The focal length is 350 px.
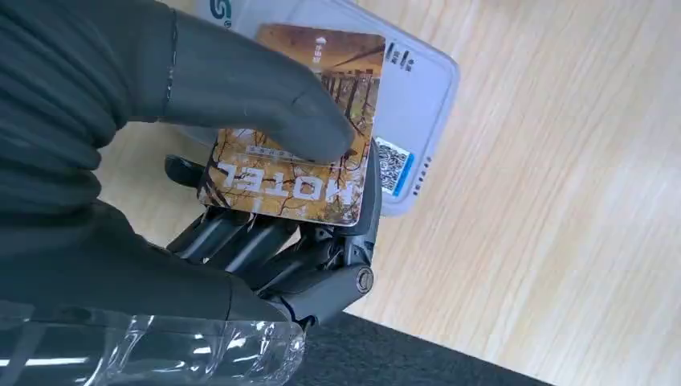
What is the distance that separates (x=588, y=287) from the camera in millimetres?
244

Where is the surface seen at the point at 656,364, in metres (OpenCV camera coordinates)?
(0.245, 0.131, 0.268)

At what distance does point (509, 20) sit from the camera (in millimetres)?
204

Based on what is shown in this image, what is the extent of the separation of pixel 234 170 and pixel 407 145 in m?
0.083

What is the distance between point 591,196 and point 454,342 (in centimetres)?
13.6

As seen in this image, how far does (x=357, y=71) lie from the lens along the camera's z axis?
0.133 m

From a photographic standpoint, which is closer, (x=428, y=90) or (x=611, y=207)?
(x=428, y=90)

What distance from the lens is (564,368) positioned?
9.70 inches

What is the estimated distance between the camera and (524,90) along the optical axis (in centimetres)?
21.2

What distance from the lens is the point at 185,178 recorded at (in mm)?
141

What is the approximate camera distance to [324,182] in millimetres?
125

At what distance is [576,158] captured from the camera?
22.8cm

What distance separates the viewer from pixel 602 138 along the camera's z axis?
0.757 feet

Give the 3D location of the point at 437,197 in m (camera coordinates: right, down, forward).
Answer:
(0.057, 0.001, 0.206)

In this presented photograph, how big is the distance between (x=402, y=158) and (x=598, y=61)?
6.38 inches

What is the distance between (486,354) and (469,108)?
160 mm

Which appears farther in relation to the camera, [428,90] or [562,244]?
[562,244]

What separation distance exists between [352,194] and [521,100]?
151 millimetres

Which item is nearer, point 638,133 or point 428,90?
point 428,90

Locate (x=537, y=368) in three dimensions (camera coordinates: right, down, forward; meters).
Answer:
(0.137, 0.121, 0.240)

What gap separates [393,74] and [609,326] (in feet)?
0.818
